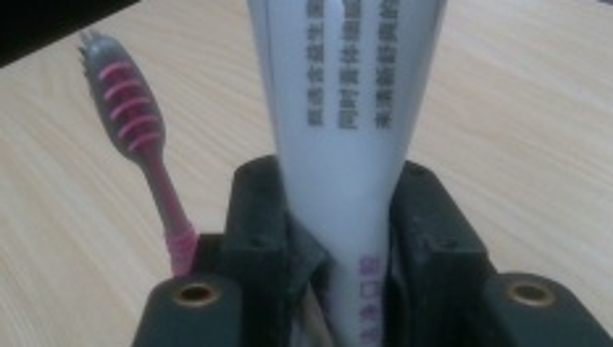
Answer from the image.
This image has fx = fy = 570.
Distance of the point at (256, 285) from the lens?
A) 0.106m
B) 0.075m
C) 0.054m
B)
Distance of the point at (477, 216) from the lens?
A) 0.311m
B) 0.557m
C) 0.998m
A)
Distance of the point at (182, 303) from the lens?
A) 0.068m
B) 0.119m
A)
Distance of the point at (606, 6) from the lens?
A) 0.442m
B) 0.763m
A)
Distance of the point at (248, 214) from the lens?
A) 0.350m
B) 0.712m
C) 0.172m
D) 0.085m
D)
